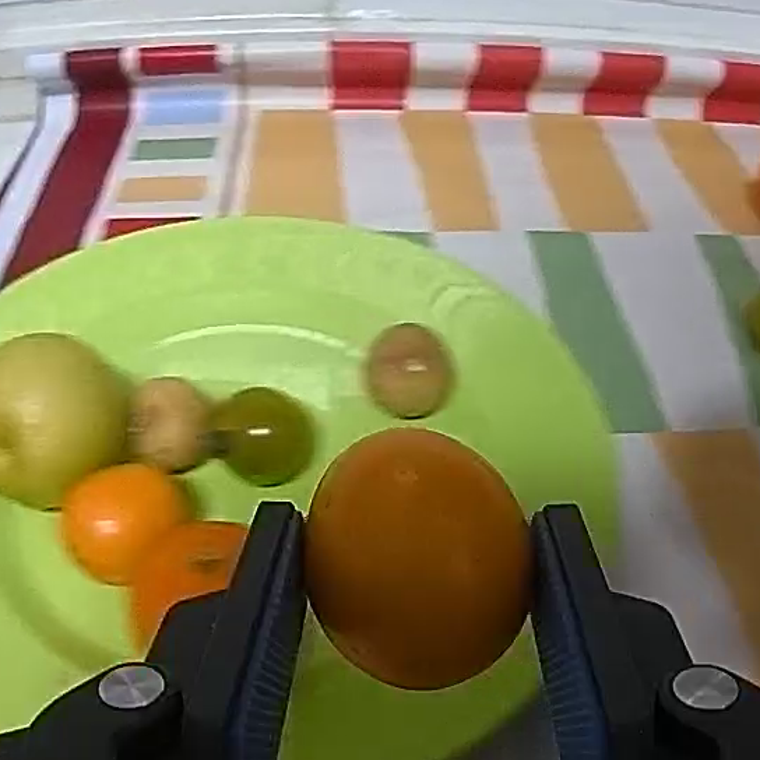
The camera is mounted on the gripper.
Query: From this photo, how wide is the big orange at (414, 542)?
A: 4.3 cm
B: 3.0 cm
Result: B
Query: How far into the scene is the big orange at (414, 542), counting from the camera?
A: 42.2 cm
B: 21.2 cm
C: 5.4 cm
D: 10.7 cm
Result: D
